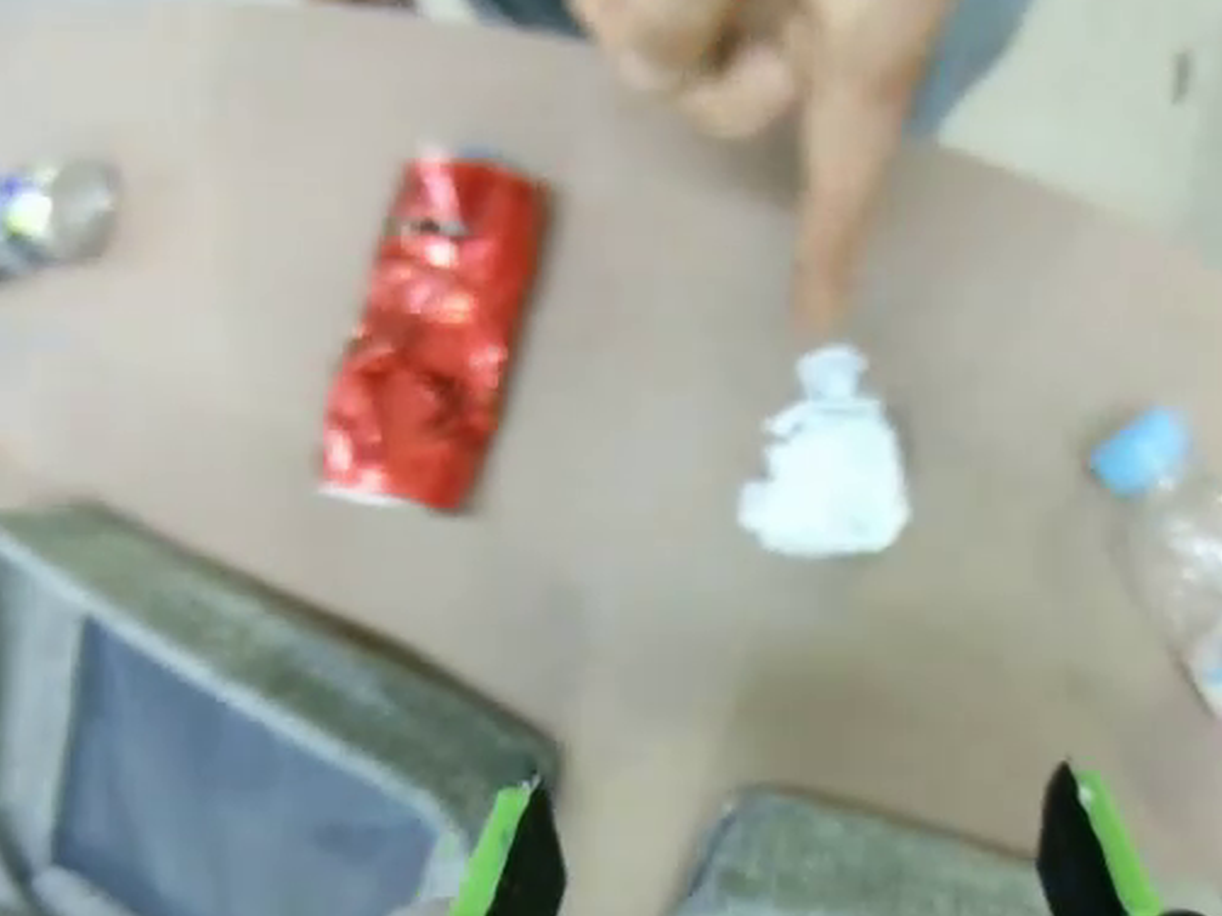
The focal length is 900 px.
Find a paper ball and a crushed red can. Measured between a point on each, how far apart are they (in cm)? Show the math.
Paper ball: pixel (827, 472), depth: about 27.7 cm
Crushed red can: pixel (433, 329), depth: about 28.5 cm
Difference across the image: about 14.0 cm
Depth difference = 28.5 - 27.7 = 0.8 cm
Distance = sqrt(difference across the image^2 + depth difference^2) = sqrt(14.0^2 + 0.8^2) = 14.0 cm
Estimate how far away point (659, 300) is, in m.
0.314
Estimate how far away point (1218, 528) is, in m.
0.258
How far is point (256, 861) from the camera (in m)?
0.342
